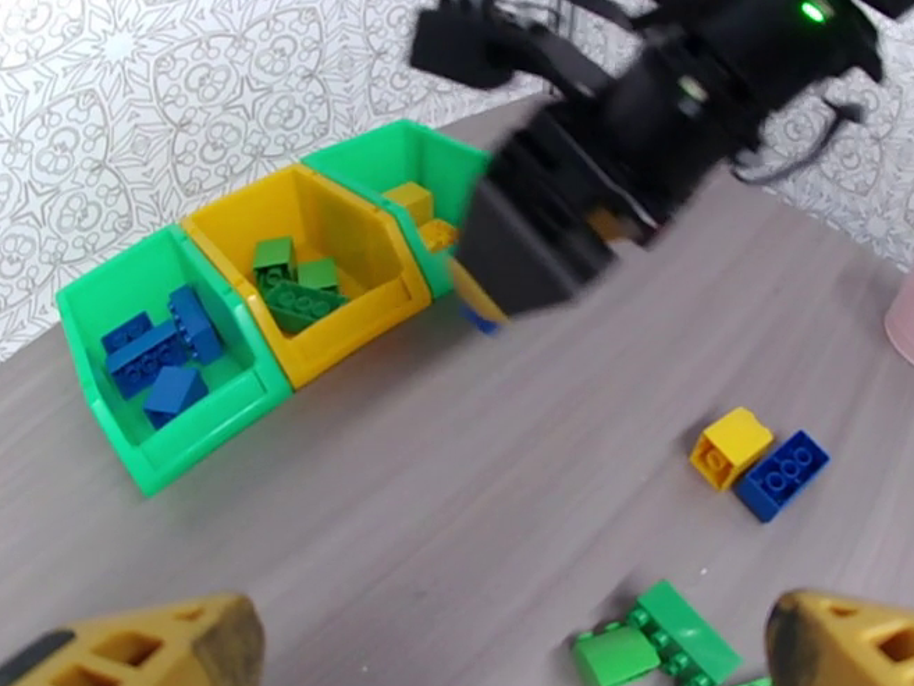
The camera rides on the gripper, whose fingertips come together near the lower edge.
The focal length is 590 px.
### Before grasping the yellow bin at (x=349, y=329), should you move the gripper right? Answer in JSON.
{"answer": false}

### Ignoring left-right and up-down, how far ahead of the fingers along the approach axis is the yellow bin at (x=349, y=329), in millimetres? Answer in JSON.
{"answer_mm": 287}

